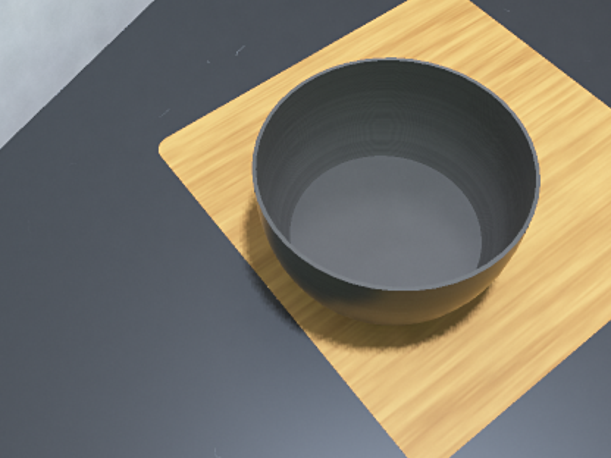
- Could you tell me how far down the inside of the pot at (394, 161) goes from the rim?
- 8.9 centimetres.
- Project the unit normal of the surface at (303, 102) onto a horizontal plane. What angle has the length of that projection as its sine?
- 88 deg.
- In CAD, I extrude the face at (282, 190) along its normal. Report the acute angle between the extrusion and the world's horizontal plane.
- 20 deg.
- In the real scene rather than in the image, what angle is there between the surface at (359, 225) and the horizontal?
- 0 deg.
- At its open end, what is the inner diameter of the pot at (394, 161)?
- 18.0 centimetres.
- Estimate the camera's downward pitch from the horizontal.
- 59 deg.
